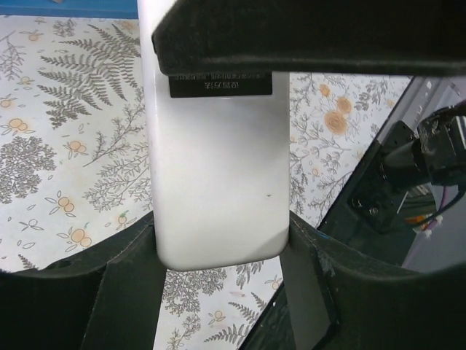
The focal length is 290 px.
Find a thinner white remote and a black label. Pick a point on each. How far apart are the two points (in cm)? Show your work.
Thinner white remote: at (219, 149), depth ≈ 10.1 cm
Black label: at (226, 84), depth ≈ 9.7 cm
Offset in the image plane ≈ 2.2 cm
Depth offset = 10.1 - 9.7 = 0.4 cm
Distance = sqrt(offset in the image plane^2 + depth offset^2) = sqrt(2.2^2 + 0.4^2) = 2.2 cm
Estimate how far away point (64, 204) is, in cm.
27.9
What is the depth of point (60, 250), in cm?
26.6
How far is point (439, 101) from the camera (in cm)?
53.7
